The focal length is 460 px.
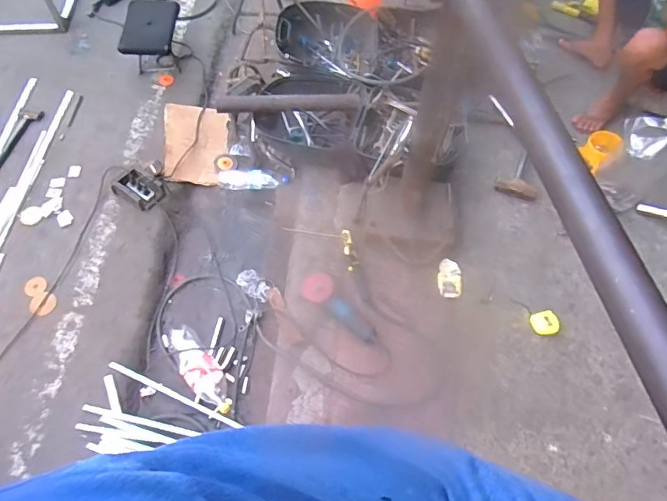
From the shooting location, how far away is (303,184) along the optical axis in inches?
66.89

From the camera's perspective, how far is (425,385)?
1335mm

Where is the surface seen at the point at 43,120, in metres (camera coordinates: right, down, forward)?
(-1.215, -0.545, 1.874)

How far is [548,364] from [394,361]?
0.482 meters

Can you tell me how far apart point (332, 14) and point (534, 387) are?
1604 mm

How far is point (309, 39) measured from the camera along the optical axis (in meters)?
1.915

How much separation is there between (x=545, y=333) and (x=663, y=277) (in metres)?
0.488

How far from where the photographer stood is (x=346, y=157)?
1652mm

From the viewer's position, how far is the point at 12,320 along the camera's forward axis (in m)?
1.487

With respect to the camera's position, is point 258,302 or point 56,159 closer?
point 258,302

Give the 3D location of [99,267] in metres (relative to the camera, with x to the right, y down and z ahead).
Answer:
(-0.837, 0.061, 1.604)

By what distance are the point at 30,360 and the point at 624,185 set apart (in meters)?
2.046

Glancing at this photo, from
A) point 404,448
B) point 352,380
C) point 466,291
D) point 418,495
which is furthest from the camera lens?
point 466,291

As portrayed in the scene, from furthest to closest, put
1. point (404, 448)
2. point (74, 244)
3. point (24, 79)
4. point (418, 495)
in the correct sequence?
point (24, 79) > point (74, 244) > point (404, 448) > point (418, 495)

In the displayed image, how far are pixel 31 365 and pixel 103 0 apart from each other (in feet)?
6.112

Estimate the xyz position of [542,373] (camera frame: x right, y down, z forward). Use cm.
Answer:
(62.6, 37.0, 140.6)

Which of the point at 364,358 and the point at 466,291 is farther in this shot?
the point at 466,291

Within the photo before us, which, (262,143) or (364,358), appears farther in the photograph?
(262,143)

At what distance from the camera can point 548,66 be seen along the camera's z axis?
1944 mm

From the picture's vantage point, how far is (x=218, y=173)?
6.049ft

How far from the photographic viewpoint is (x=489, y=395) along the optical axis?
4.470 feet

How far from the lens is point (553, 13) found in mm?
2043

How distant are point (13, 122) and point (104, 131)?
0.357 meters
